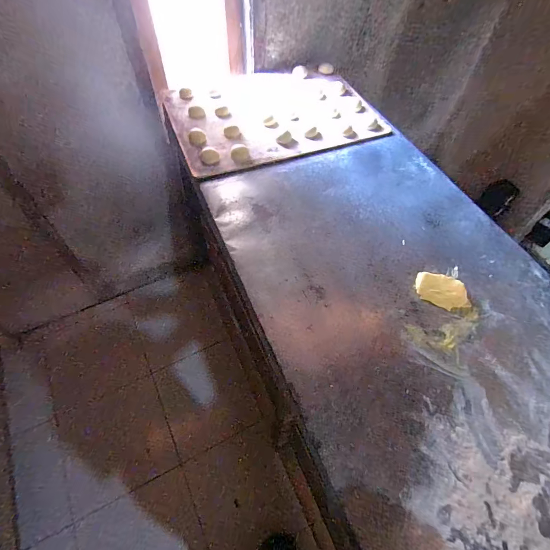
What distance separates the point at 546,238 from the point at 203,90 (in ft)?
6.24

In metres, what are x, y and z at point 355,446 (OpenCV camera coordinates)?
(0.130, 0.278, 0.544)

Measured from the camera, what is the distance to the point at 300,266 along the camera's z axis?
2.373 feet

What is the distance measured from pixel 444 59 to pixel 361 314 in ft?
5.01

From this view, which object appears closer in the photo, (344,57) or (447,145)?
(344,57)

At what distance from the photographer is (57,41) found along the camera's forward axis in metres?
0.84

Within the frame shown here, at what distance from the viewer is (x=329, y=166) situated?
0.91 meters

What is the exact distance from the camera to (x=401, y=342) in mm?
634

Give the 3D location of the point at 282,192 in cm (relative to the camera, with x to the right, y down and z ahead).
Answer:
(2.0, -21.0, 85.4)

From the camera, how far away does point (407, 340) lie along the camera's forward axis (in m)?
0.64

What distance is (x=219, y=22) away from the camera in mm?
1110

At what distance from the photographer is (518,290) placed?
70.2 centimetres

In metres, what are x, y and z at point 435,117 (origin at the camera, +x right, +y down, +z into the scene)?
(0.837, -0.821, 1.746)

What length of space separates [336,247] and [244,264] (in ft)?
0.70

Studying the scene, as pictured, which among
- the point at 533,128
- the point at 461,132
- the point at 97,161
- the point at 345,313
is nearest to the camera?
the point at 345,313

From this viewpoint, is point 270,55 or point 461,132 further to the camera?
point 461,132

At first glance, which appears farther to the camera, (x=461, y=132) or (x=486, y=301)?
(x=461, y=132)

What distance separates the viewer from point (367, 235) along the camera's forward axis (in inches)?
30.44

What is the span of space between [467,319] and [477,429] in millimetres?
201

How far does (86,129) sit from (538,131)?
183.2 cm

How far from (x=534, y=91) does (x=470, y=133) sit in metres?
0.29

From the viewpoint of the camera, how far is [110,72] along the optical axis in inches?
37.31

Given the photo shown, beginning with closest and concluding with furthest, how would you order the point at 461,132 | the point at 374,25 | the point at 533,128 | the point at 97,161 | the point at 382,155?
the point at 382,155 → the point at 97,161 → the point at 374,25 → the point at 533,128 → the point at 461,132
